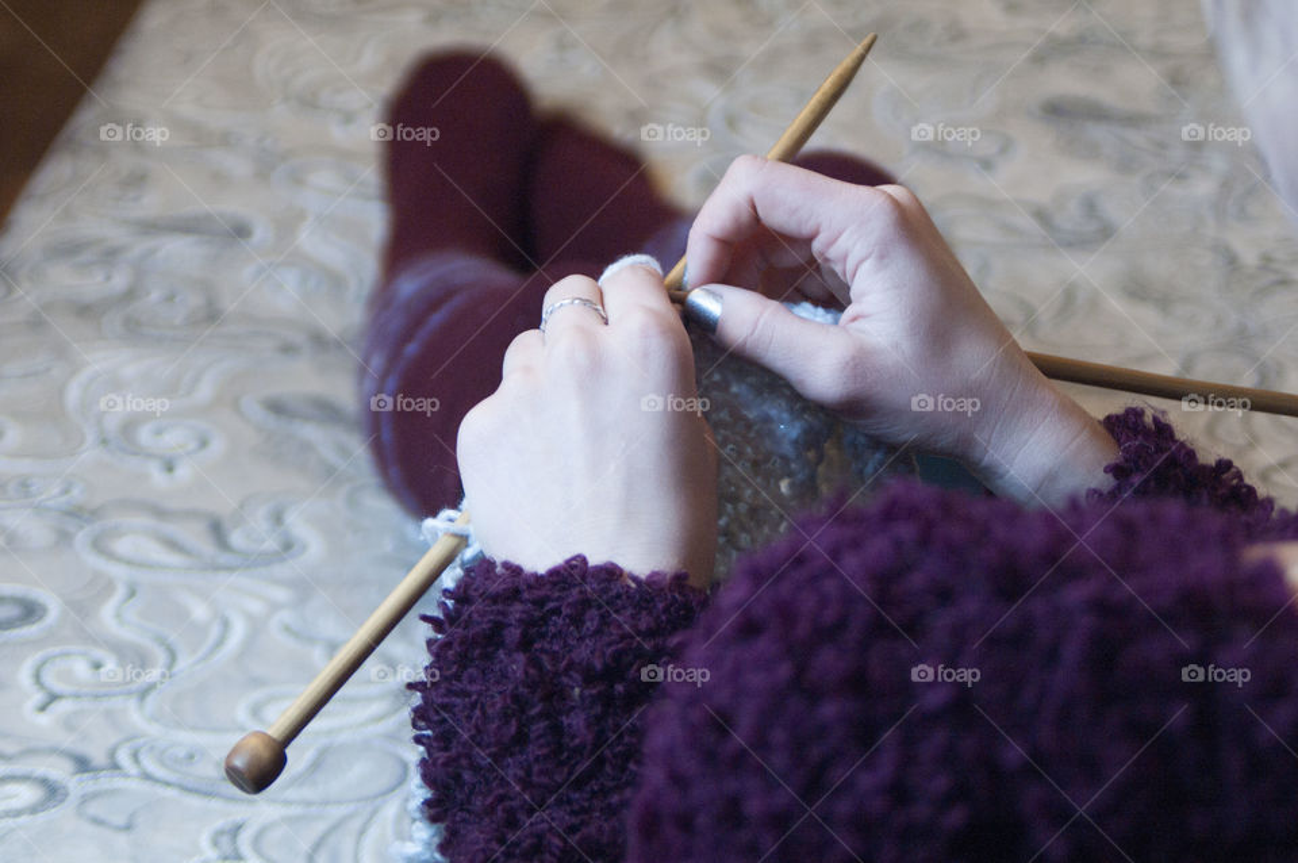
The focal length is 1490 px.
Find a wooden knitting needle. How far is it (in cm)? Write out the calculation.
Pixel: (399, 602)
Endpoints: (237, 786), (870, 34)
Apparent span = √((870 − 237)² + (786 − 34)²) = 983 px
True span ≈ 31.0 cm
Distance = focal length × true span / apparent span = 1490 × 31.0 / 983 = 47.0 cm
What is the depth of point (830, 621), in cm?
36.4
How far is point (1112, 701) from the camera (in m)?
0.348
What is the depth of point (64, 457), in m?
0.646
